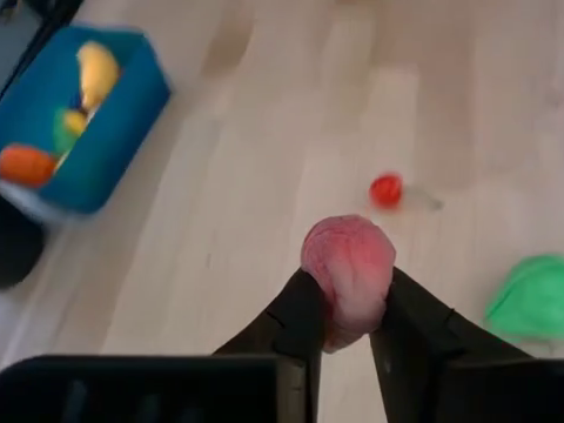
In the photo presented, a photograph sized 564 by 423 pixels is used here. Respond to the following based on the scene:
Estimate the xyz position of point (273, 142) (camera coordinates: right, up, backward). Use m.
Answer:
(-0.008, 0.064, -0.356)

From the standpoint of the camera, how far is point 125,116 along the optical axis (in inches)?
15.01

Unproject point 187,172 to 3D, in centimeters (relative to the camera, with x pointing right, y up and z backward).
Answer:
(-8.9, 3.7, -36.6)

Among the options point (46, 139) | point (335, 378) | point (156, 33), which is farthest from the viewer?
point (156, 33)

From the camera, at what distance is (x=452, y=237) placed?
0.28 m

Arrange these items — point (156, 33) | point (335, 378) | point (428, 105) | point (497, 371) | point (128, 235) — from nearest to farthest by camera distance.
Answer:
point (497, 371) → point (335, 378) → point (428, 105) → point (128, 235) → point (156, 33)

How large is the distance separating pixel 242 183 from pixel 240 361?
1.024ft

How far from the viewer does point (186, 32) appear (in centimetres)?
46.0

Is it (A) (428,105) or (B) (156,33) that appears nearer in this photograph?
(A) (428,105)

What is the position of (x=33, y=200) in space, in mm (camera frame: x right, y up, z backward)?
(-257, 11, -402)

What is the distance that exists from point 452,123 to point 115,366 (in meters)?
0.34

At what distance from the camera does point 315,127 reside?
1.151 feet

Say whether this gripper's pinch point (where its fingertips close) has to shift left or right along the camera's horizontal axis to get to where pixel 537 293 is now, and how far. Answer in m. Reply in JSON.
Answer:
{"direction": "right", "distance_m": 0.131}

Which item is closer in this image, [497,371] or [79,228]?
[497,371]

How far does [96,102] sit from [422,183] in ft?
1.05

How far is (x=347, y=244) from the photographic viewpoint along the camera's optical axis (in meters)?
0.09

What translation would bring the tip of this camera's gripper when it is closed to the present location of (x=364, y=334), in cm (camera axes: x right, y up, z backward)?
(0.3, -0.6, 2.7)

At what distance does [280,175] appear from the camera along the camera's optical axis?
1.107 ft

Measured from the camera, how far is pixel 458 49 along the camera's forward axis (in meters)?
0.35

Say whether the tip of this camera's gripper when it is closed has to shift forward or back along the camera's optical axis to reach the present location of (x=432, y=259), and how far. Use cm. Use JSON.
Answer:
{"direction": "forward", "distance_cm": 16.3}

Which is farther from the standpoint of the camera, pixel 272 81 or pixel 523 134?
pixel 272 81

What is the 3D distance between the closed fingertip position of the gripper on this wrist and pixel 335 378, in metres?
0.17

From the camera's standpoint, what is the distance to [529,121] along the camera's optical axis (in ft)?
0.98

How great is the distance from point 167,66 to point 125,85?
3.43 inches

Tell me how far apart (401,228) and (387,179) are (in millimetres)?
39

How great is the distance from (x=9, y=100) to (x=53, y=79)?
0.05 metres

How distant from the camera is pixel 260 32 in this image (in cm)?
42.7
